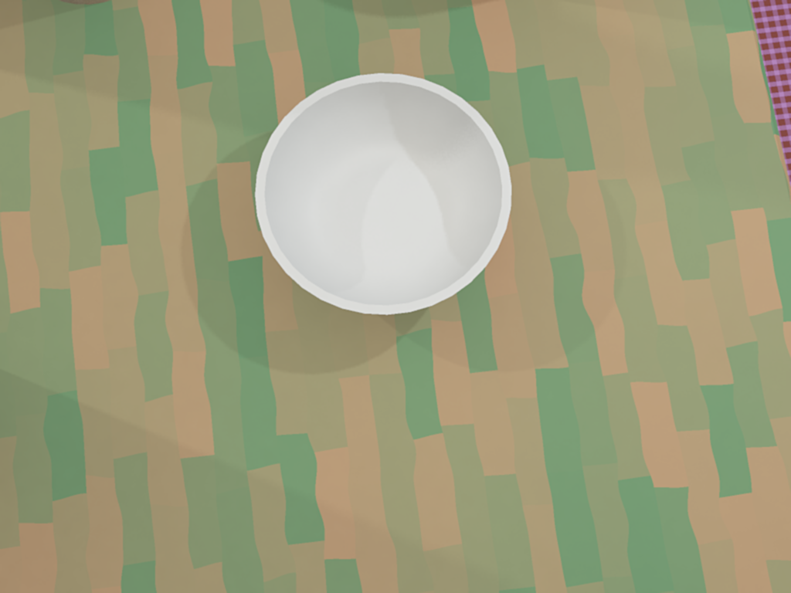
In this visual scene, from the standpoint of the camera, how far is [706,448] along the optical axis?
0.460 meters

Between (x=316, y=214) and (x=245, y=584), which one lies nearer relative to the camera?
(x=245, y=584)

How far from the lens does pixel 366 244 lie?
47.5 centimetres

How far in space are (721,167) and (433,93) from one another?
0.343ft

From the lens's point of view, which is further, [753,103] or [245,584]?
[753,103]

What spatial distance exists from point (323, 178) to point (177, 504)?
0.394 feet

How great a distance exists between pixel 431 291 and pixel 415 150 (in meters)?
0.056

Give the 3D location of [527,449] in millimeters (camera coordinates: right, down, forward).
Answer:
(43, 50, 460)

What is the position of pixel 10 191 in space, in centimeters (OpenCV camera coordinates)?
(-13.3, -3.6, 48.5)

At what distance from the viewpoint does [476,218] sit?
0.470 meters

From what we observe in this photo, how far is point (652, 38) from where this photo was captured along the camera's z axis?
1.641 ft

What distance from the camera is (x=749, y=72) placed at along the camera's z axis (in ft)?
1.629

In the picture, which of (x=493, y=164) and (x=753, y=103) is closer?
(x=493, y=164)

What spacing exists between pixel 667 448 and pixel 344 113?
0.156m

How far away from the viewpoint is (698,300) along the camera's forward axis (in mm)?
474

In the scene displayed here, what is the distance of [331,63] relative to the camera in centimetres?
49.8

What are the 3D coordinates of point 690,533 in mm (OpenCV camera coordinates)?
(95, 76, 452)

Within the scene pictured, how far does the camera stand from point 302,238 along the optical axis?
18.51 inches

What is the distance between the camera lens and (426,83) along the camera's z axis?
0.469m

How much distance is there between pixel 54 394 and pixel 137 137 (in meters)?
0.095

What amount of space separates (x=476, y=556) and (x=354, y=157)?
141 millimetres
